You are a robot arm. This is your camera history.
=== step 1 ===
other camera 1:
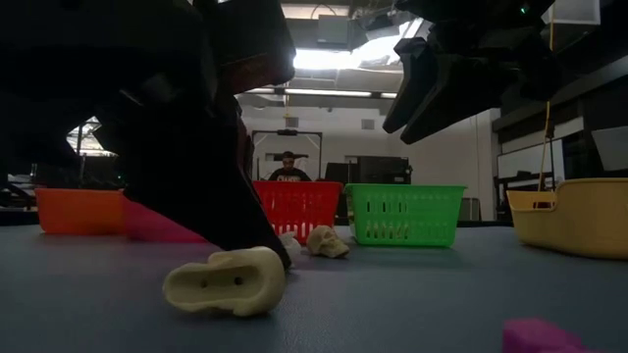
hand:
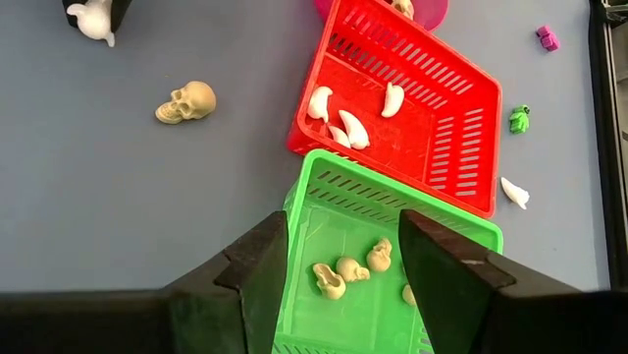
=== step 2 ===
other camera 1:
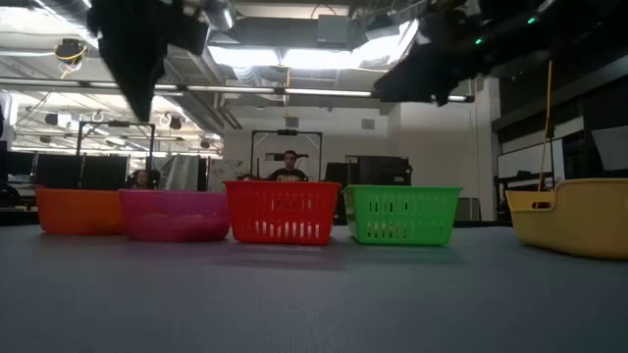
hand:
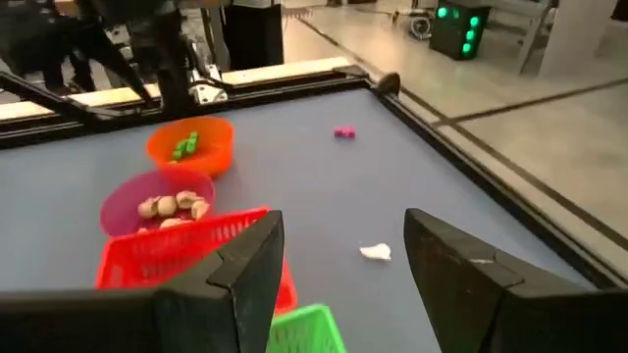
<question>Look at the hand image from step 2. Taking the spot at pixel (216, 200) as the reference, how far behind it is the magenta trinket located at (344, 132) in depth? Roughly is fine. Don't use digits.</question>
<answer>one hundred nine millimetres</answer>
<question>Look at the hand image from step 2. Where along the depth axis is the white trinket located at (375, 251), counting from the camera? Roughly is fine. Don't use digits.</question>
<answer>three hundred thirty-eight millimetres</answer>
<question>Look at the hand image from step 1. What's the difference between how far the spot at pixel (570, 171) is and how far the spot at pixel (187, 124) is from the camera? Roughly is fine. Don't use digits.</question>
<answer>one hundred eighty-one millimetres</answer>
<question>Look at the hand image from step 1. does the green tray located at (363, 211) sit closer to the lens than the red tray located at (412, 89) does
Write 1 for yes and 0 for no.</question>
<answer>1</answer>
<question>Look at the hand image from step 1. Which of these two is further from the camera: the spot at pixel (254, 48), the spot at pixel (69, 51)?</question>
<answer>the spot at pixel (254, 48)</answer>
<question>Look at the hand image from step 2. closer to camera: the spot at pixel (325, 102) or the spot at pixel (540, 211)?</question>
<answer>the spot at pixel (540, 211)</answer>
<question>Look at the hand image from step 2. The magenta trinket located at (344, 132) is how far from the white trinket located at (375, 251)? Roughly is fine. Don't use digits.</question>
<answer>two hundred thirty-seven millimetres</answer>
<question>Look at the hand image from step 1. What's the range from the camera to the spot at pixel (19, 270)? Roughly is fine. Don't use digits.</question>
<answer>one hundred forty-six millimetres</answer>
